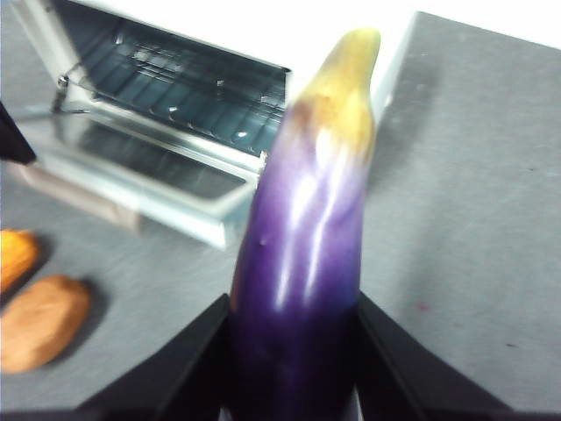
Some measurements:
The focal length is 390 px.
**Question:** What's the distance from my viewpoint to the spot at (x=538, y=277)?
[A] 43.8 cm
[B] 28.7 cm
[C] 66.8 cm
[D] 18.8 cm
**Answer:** A

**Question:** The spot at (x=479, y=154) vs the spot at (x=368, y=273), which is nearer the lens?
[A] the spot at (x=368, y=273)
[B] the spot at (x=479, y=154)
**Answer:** A

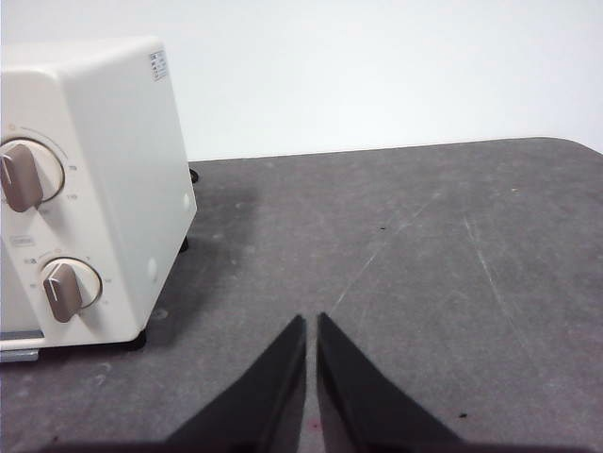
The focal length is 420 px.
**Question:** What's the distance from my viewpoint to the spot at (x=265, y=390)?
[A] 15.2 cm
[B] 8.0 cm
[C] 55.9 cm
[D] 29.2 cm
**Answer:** B

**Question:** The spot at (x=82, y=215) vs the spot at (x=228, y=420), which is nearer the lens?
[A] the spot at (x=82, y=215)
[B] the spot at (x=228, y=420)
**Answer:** B

